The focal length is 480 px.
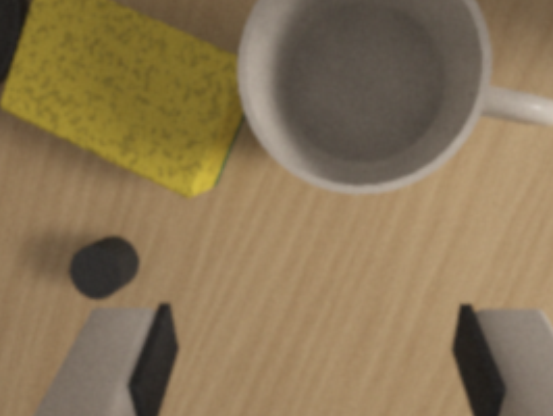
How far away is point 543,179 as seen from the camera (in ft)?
0.792

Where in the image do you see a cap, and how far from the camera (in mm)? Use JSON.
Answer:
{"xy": [104, 267], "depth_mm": 276}

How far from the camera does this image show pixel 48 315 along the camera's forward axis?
1.035ft

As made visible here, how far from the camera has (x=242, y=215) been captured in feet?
0.910

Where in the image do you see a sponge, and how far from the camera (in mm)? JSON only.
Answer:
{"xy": [125, 88], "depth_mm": 234}

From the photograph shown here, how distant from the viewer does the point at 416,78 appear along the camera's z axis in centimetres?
24.0

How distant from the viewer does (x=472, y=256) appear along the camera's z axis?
25.6 cm

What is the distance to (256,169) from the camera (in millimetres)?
270

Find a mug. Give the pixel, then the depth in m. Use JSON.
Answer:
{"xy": [371, 67], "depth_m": 0.243}
